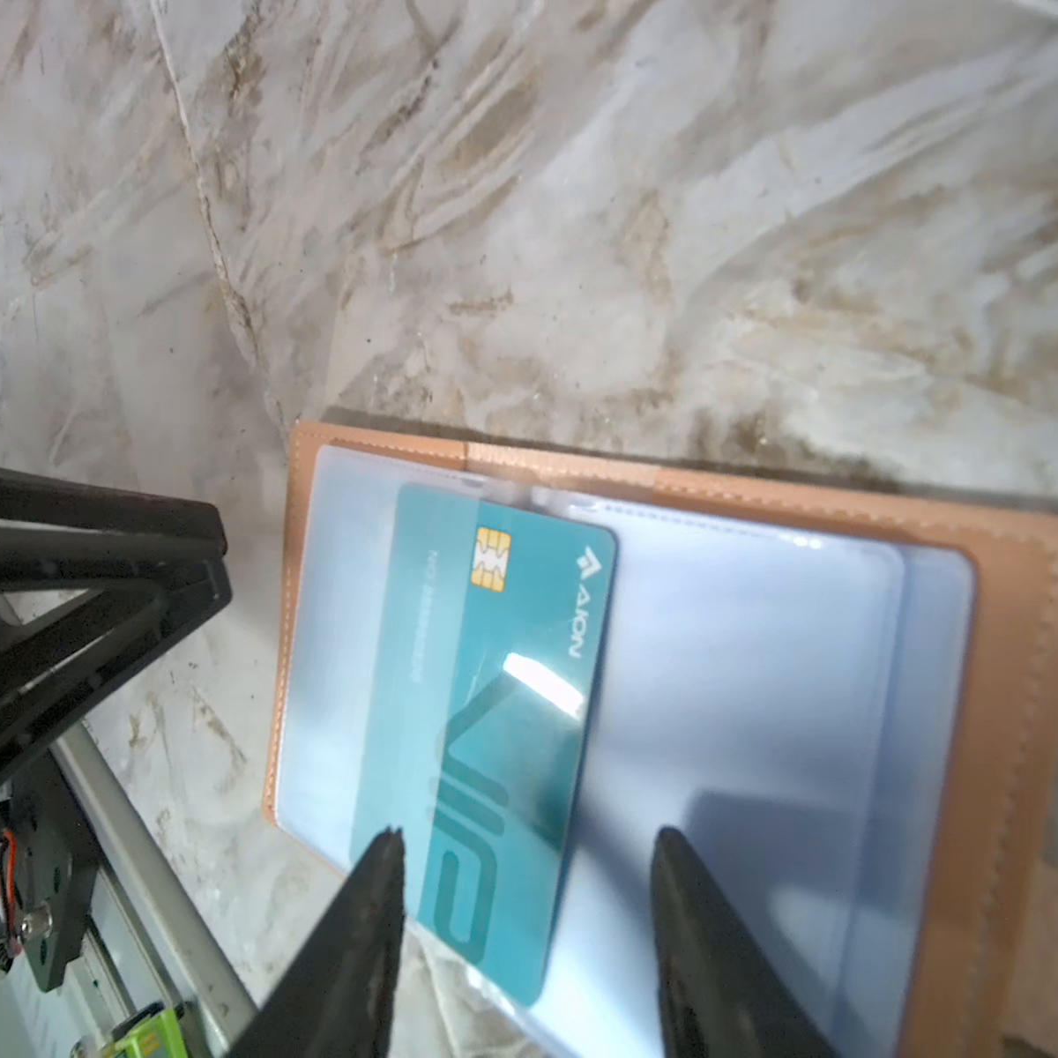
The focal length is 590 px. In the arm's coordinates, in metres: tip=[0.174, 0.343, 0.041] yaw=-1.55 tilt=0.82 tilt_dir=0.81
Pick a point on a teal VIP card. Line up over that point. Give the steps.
Teal VIP card: at (497, 698)
Spot straight below the gripper: (573, 830)
Gap right in the image ≈ -0.016 m
Gap up in the image ≈ 0.020 m
Image right, in the arm's axes = (cos(yaw), sin(yaw)) = (cos(-1.55), sin(-1.55)) = (0.021, -1.000)
Image up, in the arm's axes = (-sin(yaw), cos(yaw)) = (1.000, 0.021)
Move = gap right × image right + gap up × image up = -0.016 × (0.021, -1.000) + 0.020 × (1.000, 0.021) = (0.020, 0.016) m
New position = tip + move = (0.174, 0.343) + (0.020, 0.016) = (0.194, 0.359) m
Length of the move = √(0.020² + 0.016²) = 0.026 m
Lined up before the move (within 0.02 m)? 0.026 ≥ 0.02, so no
